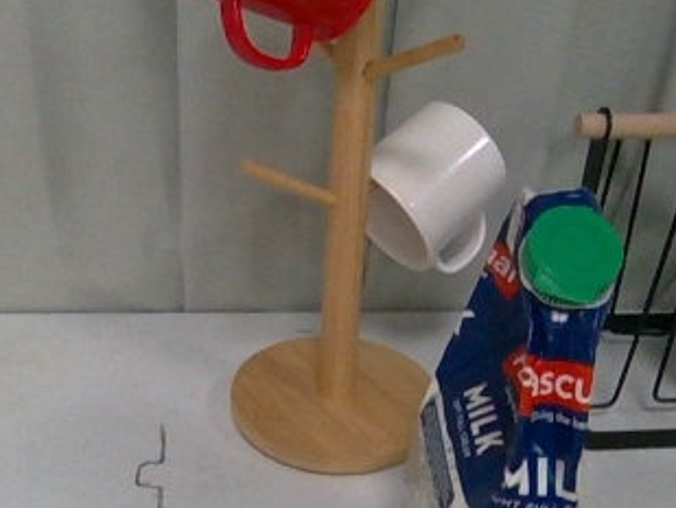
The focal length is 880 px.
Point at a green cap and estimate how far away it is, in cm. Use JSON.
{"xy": [572, 255], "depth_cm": 27.0}
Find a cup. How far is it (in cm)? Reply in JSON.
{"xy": [440, 167], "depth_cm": 45.1}
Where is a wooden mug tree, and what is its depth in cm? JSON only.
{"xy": [327, 403], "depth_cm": 51.2}
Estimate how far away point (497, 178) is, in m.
0.470
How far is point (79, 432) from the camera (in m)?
0.510
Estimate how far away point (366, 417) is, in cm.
50.3
